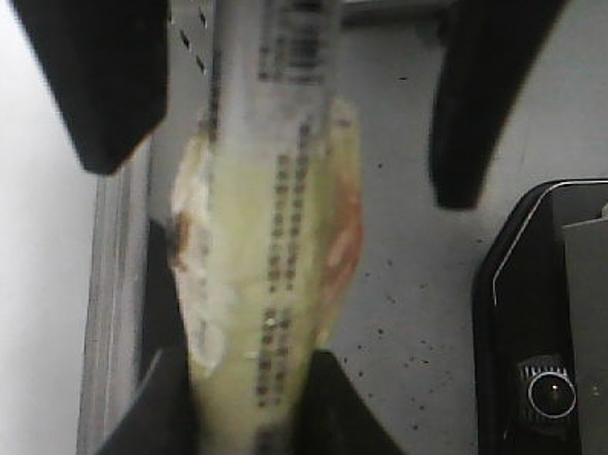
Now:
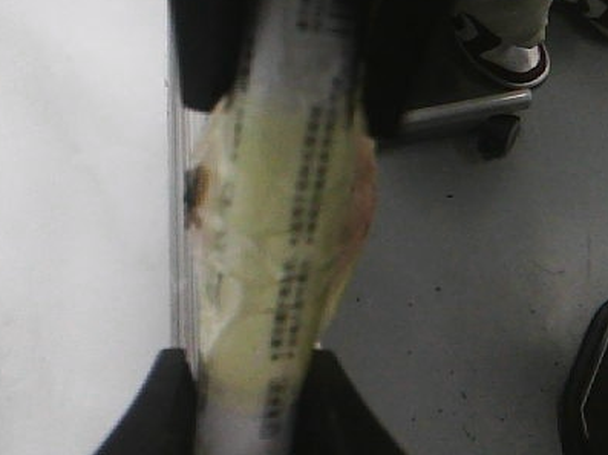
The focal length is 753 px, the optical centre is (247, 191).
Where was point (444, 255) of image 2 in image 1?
[391, 134]
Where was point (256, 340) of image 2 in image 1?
moved
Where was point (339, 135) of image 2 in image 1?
moved
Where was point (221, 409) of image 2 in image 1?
moved
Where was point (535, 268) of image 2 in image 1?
hidden
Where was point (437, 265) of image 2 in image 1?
[382, 143]
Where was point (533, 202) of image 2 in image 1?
hidden
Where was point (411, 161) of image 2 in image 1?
[371, 40]
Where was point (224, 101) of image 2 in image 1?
moved
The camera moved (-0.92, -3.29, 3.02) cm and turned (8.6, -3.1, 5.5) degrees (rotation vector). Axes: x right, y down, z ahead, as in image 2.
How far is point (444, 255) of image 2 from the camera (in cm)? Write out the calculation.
Same point in image 1: (391, 134)
Lens distortion: small
Without the rotation = (391, 134) rotated by (-8.6, 3.1, -5.5) degrees = (433, 231)
Parallax in y = 231 − 255 = -24 px
Pixels from centre = 231 − 191 = 40 px
Depth = (focal length × move down − pixels from centre × move ahead) / parallax = (753 × (-3.29) − 40 × 3.02) / (-24) = (-2477.37 − 120.8) / (-24) = -2598.17 / (-24) = 108.3 cm
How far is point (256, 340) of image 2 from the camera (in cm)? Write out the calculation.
Same point in image 1: it moved, so can't triangulate
Estimated depth ≈ 9.9 cm
